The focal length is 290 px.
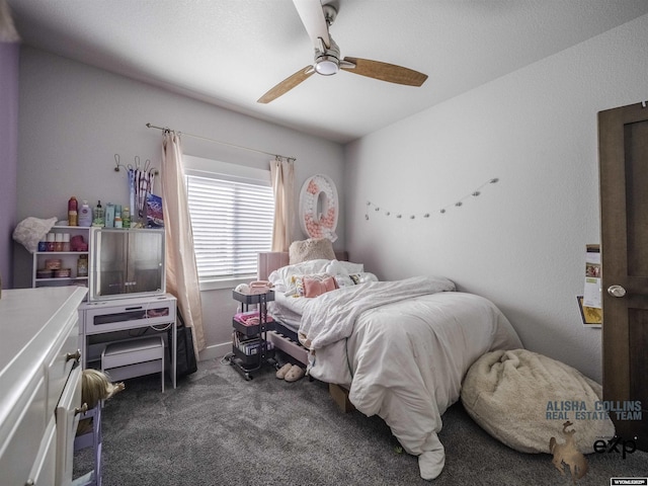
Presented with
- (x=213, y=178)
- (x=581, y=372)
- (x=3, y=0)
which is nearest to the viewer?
(x=3, y=0)

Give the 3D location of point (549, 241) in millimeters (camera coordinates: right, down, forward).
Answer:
(1837, -12, 2332)

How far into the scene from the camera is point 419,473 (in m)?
1.46

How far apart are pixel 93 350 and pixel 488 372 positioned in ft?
9.97

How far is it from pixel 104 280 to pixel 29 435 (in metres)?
2.11

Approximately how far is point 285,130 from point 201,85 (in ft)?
3.76

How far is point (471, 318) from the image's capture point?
2.12 meters

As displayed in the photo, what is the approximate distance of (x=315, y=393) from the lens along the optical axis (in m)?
2.24

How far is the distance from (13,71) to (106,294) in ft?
5.41

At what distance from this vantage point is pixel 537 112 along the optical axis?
2402mm

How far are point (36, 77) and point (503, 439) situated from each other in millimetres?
4082

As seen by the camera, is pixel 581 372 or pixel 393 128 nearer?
pixel 581 372

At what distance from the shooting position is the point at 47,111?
7.34 feet

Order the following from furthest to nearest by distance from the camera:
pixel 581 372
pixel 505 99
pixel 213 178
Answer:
1. pixel 213 178
2. pixel 505 99
3. pixel 581 372

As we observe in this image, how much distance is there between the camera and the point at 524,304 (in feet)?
8.07

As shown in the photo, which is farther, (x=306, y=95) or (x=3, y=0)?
(x=306, y=95)

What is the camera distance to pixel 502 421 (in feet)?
5.51

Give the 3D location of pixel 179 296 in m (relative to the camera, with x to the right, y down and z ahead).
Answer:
(-1.33, 0.49, 2.63)

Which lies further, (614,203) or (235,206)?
(235,206)

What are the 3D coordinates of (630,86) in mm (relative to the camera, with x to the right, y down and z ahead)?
(2134, -1090, 1993)

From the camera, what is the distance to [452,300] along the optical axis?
2250mm

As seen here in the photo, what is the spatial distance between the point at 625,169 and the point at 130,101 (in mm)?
3762

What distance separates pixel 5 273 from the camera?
192 cm
